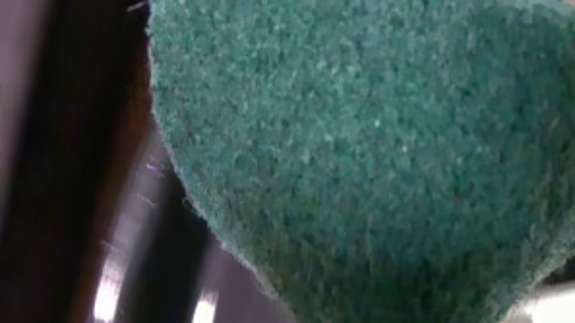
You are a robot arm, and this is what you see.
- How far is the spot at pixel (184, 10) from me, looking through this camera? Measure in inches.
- 2.6 inches.
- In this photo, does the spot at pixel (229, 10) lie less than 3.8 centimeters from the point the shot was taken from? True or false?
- False.
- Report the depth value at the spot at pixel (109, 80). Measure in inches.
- 6.2 inches.
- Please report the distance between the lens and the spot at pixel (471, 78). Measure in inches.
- 2.3 inches.
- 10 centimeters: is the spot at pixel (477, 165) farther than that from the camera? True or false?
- False.
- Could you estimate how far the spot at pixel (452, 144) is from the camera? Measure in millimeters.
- 60 millimeters.
